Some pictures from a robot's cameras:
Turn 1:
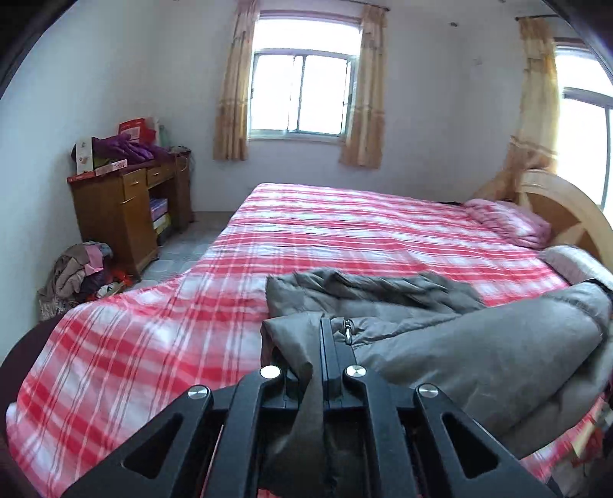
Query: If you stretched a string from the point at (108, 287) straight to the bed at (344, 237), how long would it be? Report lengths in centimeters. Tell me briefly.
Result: Estimated: 143.1 cm.
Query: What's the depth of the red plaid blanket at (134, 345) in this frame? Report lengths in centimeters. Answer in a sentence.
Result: That's 29.7 cm.
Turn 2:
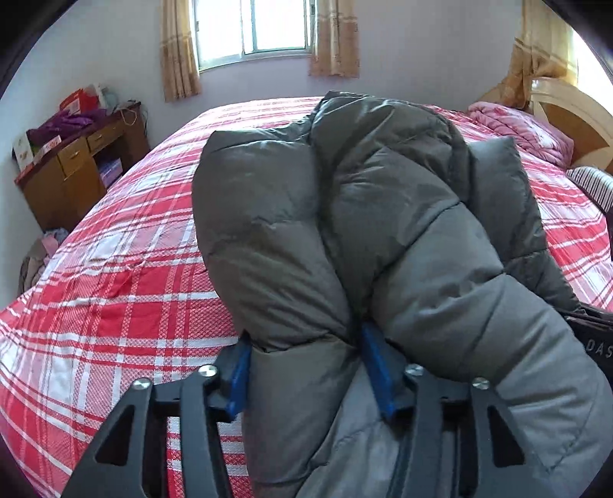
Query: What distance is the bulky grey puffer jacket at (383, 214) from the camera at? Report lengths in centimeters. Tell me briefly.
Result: Looks like 11.2 cm.
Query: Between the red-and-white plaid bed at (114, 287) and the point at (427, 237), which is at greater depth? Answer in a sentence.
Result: The red-and-white plaid bed at (114, 287) is further away.
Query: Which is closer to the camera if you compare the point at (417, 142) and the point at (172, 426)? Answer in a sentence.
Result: That's the point at (172, 426).
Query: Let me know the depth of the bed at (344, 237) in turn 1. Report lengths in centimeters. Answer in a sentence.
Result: Its depth is about 78.5 cm.
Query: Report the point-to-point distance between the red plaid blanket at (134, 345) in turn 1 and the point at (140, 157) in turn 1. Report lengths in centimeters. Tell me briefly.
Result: ~148.8 cm
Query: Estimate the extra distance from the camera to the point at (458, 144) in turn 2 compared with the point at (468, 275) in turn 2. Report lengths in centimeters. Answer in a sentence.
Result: The point at (458, 144) in turn 2 is 4.5 cm farther back.
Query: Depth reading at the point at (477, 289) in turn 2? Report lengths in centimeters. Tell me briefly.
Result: 8.0 cm, roughly.
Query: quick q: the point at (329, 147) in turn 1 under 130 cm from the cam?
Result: no
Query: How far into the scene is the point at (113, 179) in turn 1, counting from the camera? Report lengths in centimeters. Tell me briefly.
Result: Roughly 100.9 cm from the viewpoint.
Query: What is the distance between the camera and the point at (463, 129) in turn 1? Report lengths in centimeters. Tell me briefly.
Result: Somewhere near 178.1 cm.
